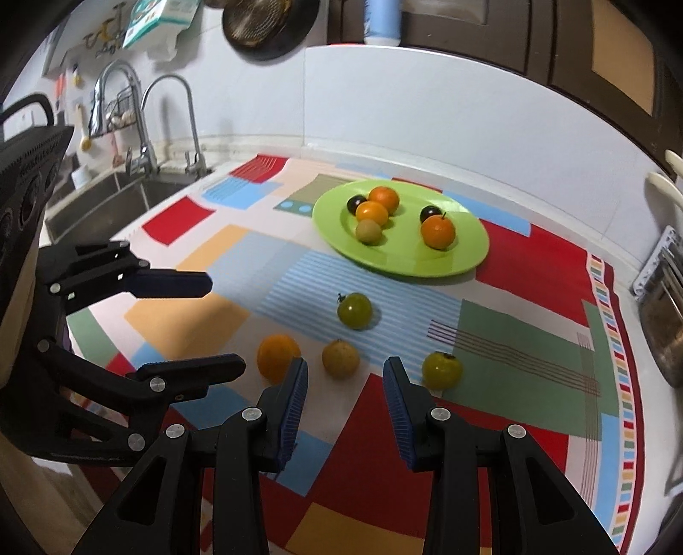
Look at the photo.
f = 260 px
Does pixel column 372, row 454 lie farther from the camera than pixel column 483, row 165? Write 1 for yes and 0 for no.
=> 0
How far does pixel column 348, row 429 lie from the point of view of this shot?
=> about 15.5 centimetres
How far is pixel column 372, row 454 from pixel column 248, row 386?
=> about 9.7 centimetres
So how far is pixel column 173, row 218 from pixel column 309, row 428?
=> about 35.1 centimetres
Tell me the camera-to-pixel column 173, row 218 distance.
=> about 32.1 centimetres
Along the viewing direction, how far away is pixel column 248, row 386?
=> about 17.1 centimetres
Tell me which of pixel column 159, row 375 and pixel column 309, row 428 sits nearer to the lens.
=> pixel column 159, row 375
